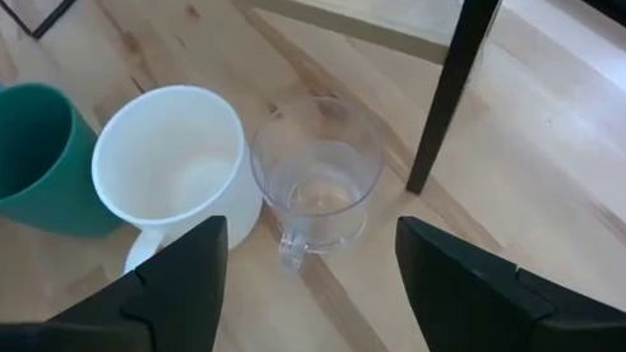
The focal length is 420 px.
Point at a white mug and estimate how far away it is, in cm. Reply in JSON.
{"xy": [174, 177], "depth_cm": 30.5}
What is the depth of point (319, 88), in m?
0.341
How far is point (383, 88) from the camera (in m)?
0.334
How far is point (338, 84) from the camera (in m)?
0.341
